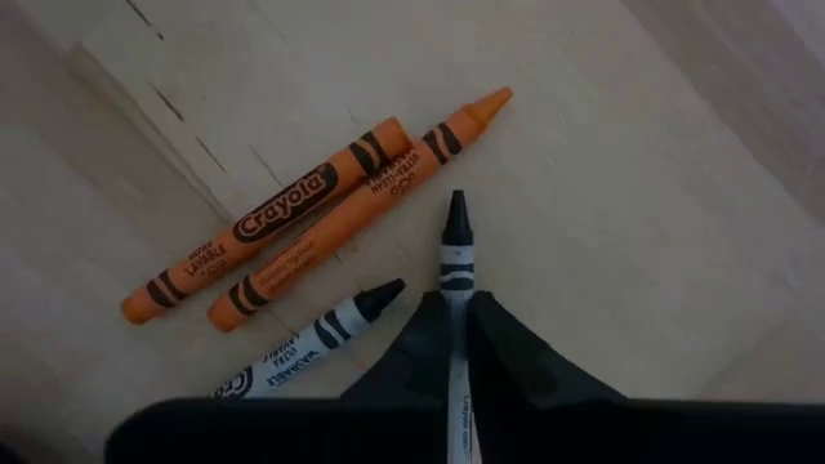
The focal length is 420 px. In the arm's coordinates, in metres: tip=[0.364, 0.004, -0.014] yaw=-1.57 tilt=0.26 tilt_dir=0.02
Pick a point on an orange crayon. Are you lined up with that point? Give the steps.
Orange crayon: at (456, 133)
Where the gripper would land: (457, 305)
Gap right in the image ~ -0.002 m
Gap up in the image ~ 0.043 m
Image right, in the arm's axes = (cos(yaw), sin(yaw)) = (cos(-1.57), sin(-1.57)) = (0.001, -1.000)
Image up, in the arm's axes = (-sin(yaw), cos(yaw)) = (1.000, 0.001)
Move = gap right * image right + gap up * image up = -0.002 * (0.001, -1.000) + 0.043 * (1.000, 0.001) = (0.043, 0.002) m
Goal = tip + move = (0.364, 0.004) + (0.043, 0.002) = (0.407, 0.006) m
Length of the move = sqrt(0.043**2 + 0.002**2) = 0.043 m
Lined up (within 0.02 m)? 0.043 >= 0.02, so no
